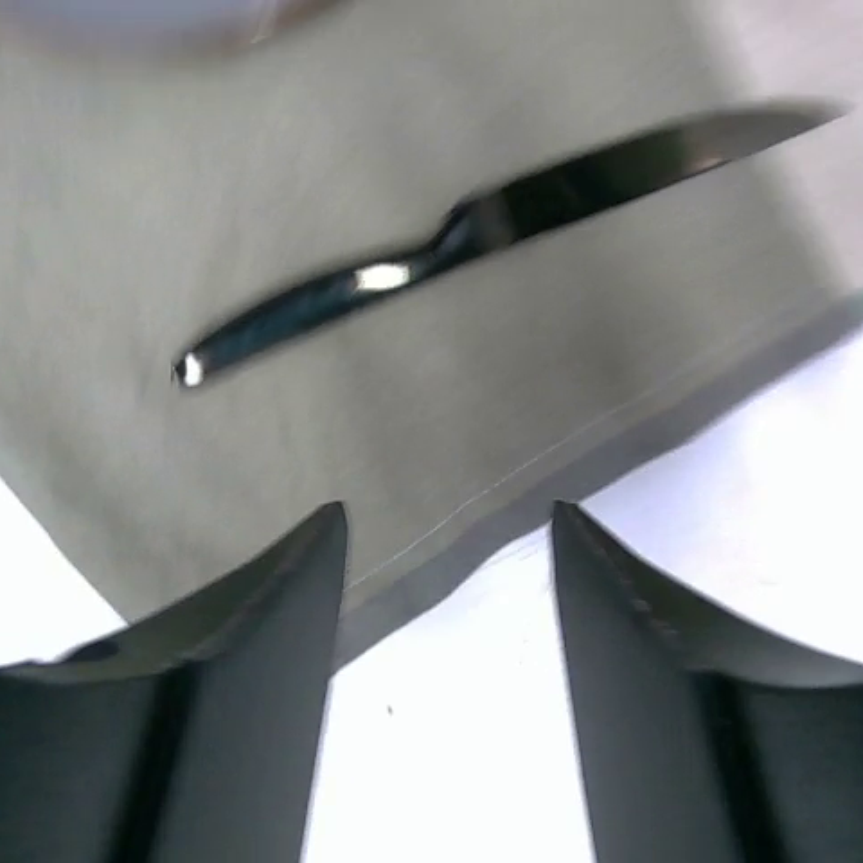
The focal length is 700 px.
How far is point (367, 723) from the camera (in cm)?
25.3
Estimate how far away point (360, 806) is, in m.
0.261
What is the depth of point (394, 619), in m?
0.243
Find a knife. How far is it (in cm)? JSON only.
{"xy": [597, 180], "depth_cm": 20.9}
